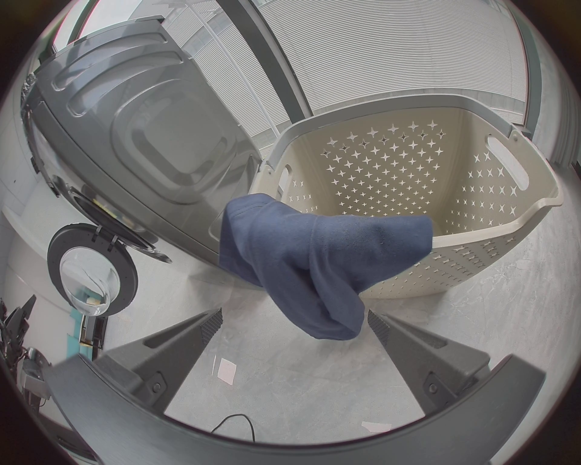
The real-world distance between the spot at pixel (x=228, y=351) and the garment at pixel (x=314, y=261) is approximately 55.9cm.
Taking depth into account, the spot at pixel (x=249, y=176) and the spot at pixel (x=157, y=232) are 29.3cm apart.
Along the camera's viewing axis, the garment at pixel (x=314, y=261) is 10.9cm out.
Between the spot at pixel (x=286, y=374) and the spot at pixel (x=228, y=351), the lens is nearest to the spot at pixel (x=286, y=374).
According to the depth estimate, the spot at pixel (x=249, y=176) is 43.6cm from the camera.
